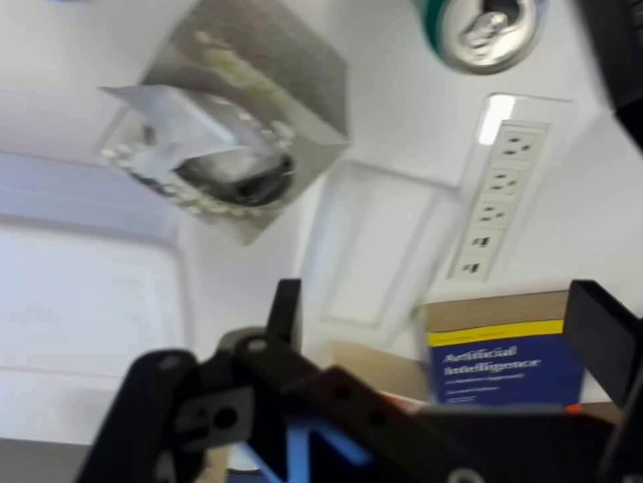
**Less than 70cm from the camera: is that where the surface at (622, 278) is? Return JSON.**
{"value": true}

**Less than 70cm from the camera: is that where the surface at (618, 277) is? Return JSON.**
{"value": true}

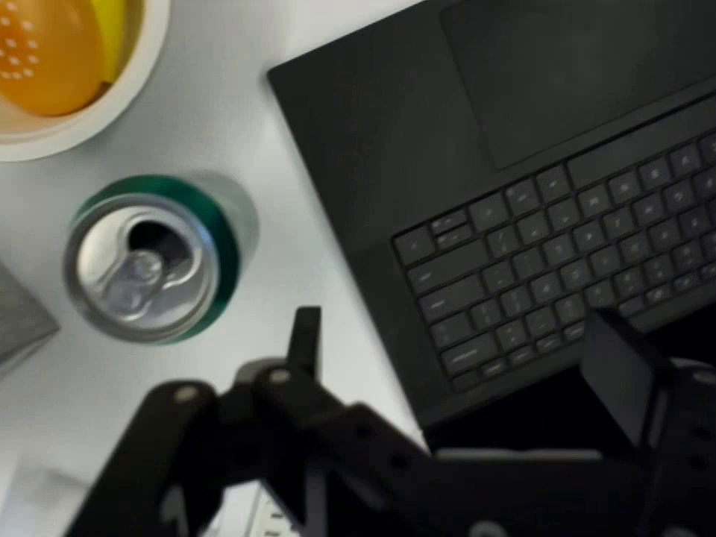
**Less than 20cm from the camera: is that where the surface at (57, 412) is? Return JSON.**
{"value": false}

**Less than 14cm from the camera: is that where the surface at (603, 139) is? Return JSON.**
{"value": false}

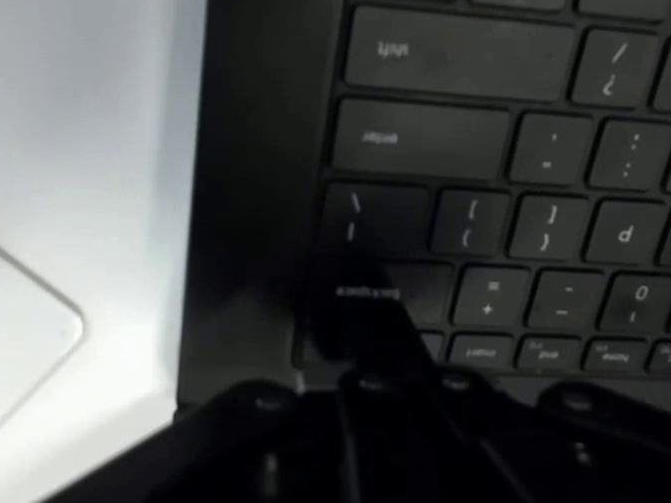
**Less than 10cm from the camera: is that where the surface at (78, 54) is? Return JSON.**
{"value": false}

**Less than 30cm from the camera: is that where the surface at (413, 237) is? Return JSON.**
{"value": true}

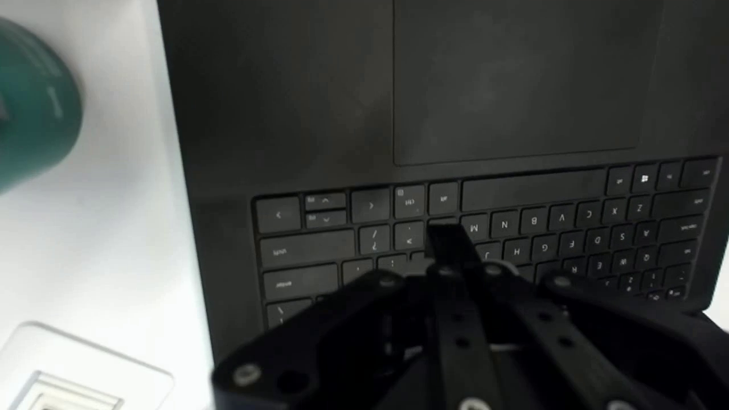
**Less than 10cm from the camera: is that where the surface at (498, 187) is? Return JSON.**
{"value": false}

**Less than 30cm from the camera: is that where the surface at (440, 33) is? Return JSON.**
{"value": true}

